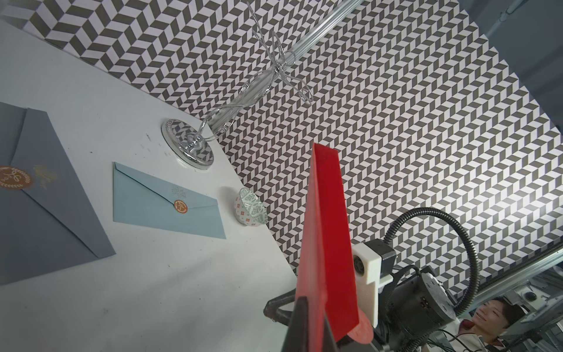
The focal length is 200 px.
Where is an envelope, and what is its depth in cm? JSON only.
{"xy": [153, 203], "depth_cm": 36.0}
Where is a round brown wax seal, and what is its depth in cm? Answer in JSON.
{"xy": [180, 207], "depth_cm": 40.9}
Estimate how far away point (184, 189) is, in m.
0.45
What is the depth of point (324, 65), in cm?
74.3
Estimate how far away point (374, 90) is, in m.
0.70
